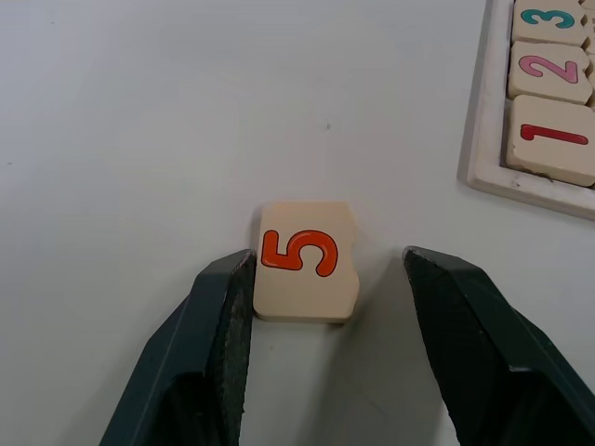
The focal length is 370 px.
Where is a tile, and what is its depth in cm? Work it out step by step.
Pixel: (307, 282)
Endpoints: (258, 262), (351, 262)
Span in pixels = 351 - 258 = 93 px
True span ~ 2.5 cm
Distance from the camera = focal length * true span / span in pixels = 370 * 2.5 / 93 = 9.9 cm
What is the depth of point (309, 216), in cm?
10.8
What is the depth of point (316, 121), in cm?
13.0
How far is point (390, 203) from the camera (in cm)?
11.2
